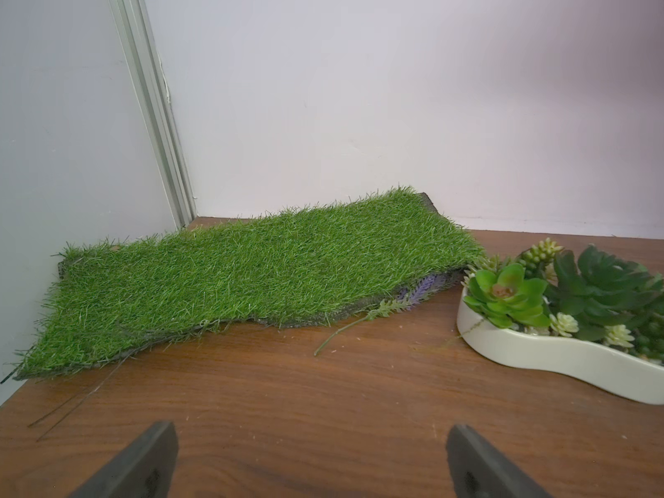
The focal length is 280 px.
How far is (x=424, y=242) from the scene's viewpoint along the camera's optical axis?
340 mm

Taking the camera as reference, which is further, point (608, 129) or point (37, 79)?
point (608, 129)

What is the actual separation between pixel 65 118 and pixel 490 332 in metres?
0.471

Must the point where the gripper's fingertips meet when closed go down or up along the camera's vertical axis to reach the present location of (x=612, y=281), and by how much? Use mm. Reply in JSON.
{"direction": "up", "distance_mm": 34}

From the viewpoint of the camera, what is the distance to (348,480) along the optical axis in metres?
0.174

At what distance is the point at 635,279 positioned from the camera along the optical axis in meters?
0.216

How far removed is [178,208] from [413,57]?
430 mm

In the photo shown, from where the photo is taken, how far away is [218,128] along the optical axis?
46.9cm

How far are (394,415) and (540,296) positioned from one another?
0.146 meters

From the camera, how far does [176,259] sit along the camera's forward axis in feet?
1.046

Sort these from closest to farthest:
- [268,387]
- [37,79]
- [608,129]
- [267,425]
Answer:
[267,425]
[268,387]
[37,79]
[608,129]

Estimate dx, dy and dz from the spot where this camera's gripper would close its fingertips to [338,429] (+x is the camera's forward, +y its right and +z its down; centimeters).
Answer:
(11.2, 1.2, 7.0)

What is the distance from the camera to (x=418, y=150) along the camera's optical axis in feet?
1.506

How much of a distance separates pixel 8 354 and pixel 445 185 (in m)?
0.565

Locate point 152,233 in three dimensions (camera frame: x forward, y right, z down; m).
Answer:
(0.427, -0.290, -0.021)

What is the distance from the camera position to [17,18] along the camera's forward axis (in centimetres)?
24.0

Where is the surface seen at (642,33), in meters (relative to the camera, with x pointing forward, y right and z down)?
(0.387, 0.365, -0.238)

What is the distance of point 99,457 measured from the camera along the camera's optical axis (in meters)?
0.174

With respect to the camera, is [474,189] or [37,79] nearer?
[37,79]

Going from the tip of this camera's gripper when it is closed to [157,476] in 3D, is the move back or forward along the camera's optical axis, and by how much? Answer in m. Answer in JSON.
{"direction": "back", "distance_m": 0.018}

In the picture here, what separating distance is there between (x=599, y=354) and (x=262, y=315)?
27.1cm

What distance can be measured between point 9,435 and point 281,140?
0.444 meters

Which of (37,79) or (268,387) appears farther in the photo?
(37,79)

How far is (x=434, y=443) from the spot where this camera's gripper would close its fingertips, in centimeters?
15.5

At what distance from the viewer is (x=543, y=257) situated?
255 millimetres

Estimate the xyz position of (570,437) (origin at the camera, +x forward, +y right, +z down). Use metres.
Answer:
(0.211, 0.174, 0.130)

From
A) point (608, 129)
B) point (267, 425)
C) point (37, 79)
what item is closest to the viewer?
point (267, 425)
